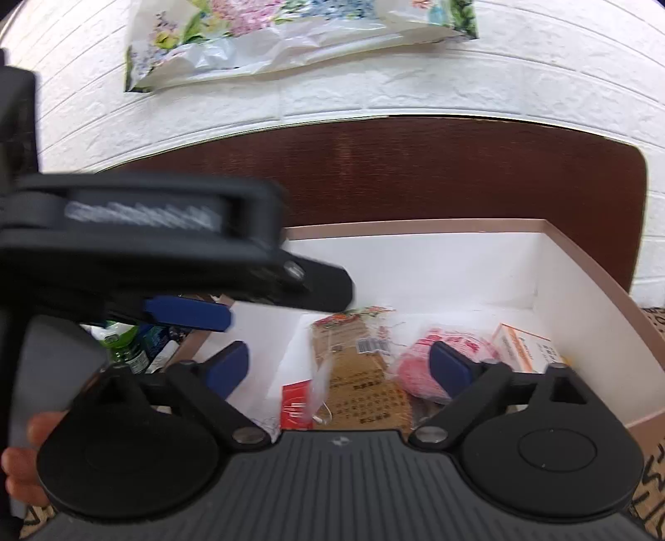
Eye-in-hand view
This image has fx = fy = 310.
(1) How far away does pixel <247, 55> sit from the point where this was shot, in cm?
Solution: 29.3 cm
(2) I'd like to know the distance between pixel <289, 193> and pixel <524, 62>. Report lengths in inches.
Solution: 13.3 in
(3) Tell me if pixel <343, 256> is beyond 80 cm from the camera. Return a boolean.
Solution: false
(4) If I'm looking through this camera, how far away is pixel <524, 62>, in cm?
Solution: 26.8 cm
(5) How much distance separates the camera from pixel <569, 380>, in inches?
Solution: 2.8 in
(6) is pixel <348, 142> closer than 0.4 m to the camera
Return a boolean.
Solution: true
